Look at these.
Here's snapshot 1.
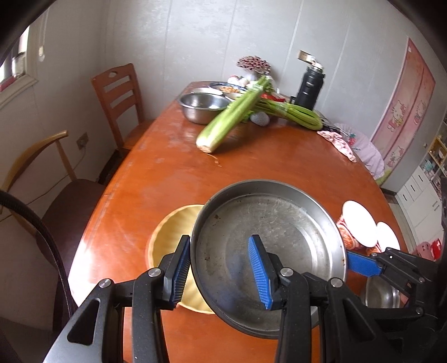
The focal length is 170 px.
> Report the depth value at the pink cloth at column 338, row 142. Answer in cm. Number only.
56.2
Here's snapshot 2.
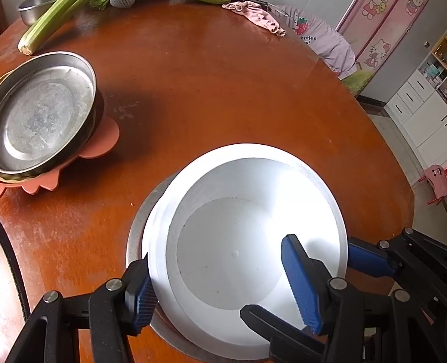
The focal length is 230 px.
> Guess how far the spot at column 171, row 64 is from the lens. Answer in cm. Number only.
30.5
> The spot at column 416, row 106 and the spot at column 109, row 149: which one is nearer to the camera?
spot at column 109, row 149
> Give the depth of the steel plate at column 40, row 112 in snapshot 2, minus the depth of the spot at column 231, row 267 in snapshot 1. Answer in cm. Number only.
3.8
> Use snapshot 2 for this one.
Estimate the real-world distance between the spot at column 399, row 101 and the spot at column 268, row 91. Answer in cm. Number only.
309.0
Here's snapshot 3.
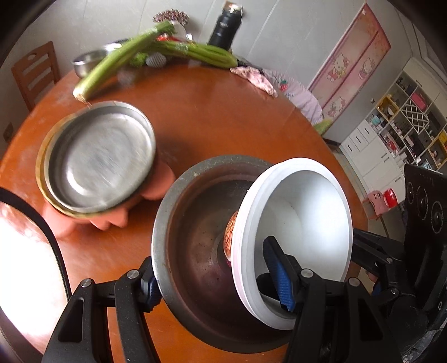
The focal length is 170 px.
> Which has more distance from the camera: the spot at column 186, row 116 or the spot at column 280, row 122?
spot at column 280, row 122
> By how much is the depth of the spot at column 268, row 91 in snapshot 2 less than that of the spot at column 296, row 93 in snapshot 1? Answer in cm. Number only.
64.8
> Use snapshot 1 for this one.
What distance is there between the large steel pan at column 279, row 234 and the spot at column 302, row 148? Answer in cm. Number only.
44.6
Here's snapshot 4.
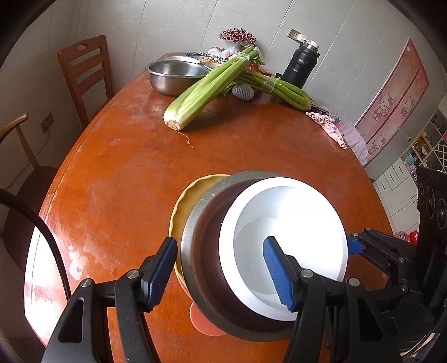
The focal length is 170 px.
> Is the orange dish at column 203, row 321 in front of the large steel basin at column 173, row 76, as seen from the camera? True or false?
true
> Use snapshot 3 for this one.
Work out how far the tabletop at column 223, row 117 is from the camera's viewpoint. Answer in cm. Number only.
32.6
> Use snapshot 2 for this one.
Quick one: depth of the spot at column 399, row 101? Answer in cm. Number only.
224.3
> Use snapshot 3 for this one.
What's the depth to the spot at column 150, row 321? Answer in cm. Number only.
12.0
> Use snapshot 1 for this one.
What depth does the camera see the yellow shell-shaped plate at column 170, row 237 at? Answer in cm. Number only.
22.3
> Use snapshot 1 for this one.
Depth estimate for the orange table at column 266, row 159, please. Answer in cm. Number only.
41.7
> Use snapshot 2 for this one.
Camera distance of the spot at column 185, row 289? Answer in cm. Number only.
11.6
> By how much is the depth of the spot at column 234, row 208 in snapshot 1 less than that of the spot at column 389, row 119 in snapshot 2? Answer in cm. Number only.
227.8
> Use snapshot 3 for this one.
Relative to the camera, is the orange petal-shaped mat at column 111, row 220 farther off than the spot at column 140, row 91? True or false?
false
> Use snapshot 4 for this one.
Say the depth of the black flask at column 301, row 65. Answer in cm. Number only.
48.6
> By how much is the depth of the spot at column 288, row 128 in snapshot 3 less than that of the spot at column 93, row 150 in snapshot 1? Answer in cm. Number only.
54.7
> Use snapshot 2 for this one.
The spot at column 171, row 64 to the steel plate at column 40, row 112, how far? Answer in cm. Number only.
20.4
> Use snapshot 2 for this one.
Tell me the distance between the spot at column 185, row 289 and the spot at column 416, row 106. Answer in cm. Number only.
327.3
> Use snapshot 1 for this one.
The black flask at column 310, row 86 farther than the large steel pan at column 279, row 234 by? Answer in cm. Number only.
42.0
